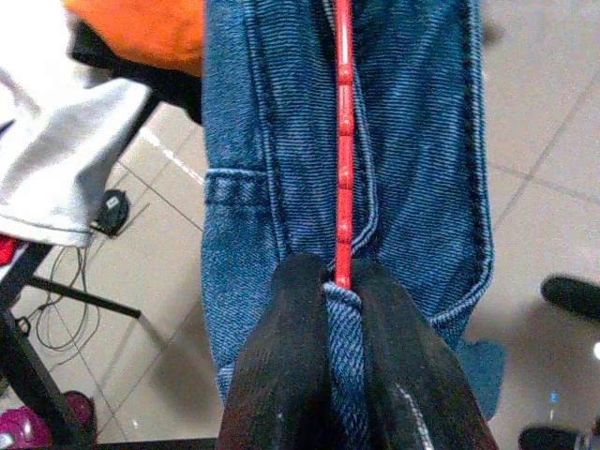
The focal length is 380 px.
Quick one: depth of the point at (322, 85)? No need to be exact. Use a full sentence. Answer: The estimated depth of the point at (322, 85) from the camera is 11 centimeters.
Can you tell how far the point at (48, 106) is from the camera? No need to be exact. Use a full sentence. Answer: The depth at the point at (48, 106) is 27 centimeters.
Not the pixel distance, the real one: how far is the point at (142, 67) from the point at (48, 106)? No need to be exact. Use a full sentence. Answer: The Euclidean distance from the point at (142, 67) to the point at (48, 106) measures 7 centimeters.
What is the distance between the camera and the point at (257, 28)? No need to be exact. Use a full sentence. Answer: Measured from the camera, the point at (257, 28) is 10 centimeters away.
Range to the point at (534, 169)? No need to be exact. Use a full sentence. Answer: Looking through the camera, the point at (534, 169) is about 80 centimeters away.
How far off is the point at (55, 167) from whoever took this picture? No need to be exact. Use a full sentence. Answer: The point at (55, 167) lies at roughly 28 centimeters from the camera.
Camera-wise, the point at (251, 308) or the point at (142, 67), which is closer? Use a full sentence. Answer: Between the point at (251, 308) and the point at (142, 67), the one that comes first in depth is the point at (251, 308).
